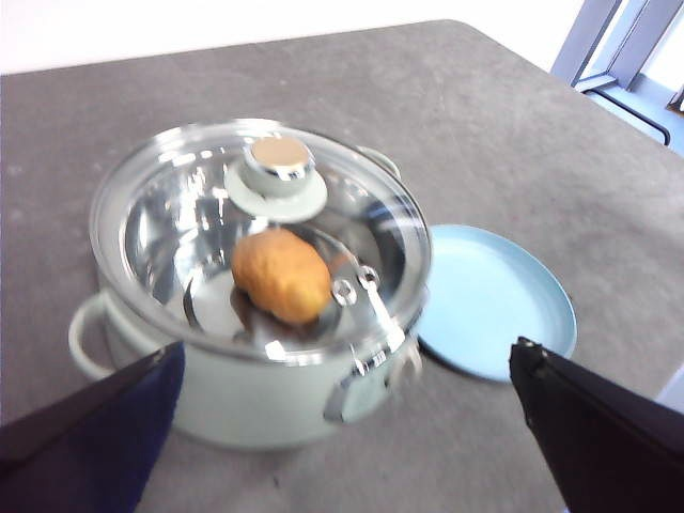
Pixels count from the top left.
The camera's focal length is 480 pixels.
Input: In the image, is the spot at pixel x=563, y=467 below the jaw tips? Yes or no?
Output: yes
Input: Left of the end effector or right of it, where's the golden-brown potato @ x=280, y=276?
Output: left
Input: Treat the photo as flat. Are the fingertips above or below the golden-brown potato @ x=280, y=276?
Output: below
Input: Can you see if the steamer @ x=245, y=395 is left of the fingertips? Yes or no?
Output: yes
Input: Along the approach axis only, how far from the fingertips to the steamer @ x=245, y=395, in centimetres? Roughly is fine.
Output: approx. 14 centimetres
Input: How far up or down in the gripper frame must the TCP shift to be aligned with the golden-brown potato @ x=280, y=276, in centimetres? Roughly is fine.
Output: down: 7 centimetres
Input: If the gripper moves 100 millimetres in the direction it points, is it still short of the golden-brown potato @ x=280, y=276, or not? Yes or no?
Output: yes
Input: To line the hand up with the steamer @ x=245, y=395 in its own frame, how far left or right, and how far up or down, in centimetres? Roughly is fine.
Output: left: 7 centimetres / down: 12 centimetres
